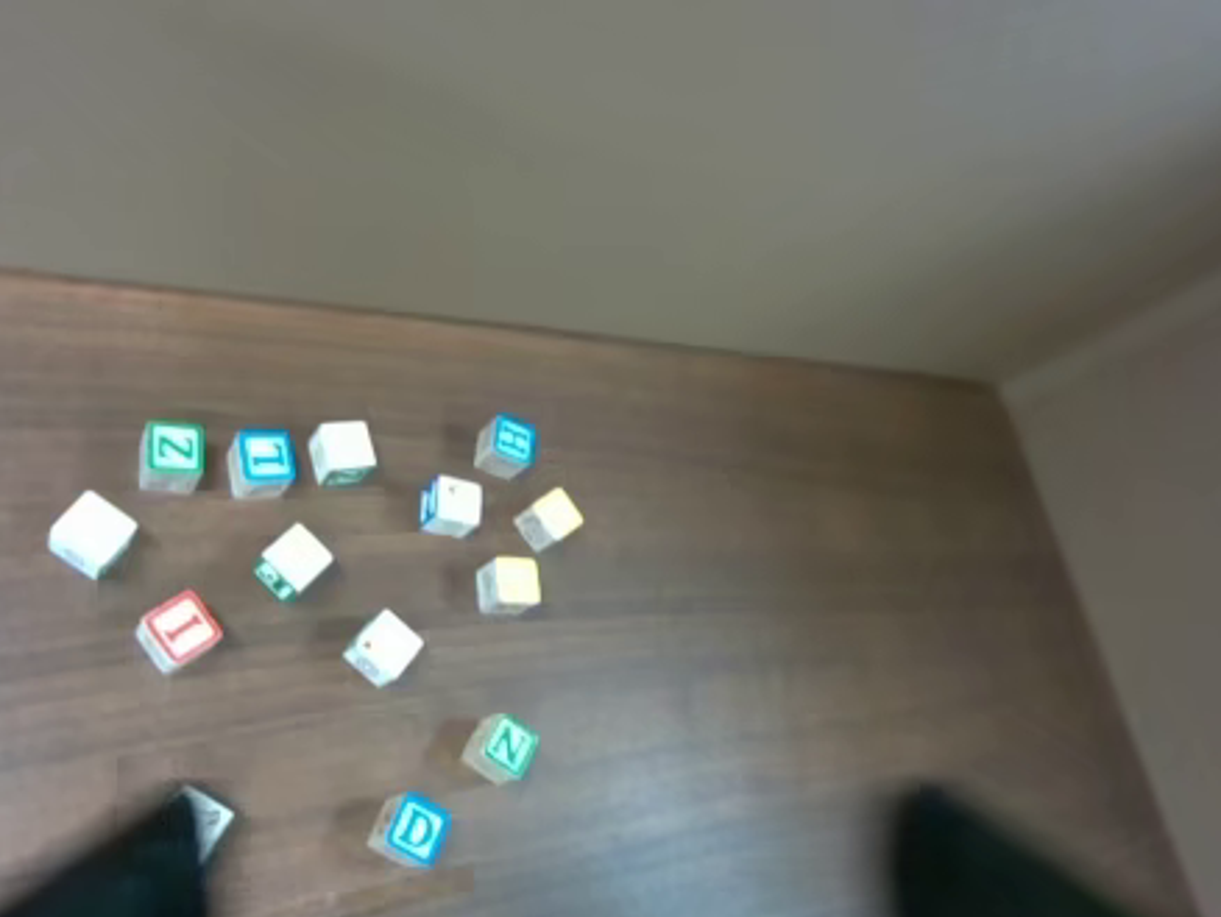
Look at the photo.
After applying np.flipud to the image, which would appear lower, the green-lettered cube @ (168, 436) or the red-faced cube @ (177, 631)?
the green-lettered cube
If the image is revealed gradually from the bottom up, which of the red-faced cube @ (177, 631) or the green-lettered cube @ (168, 436) appears last?
the green-lettered cube
Which image direction, right or left, takes a centred tool toward the green-lettered cube @ (168, 436)?
left
Moving sideways at a steady speed, the red-faced cube @ (177, 631) would exit the picture slowest by heading which way, left or right?
right
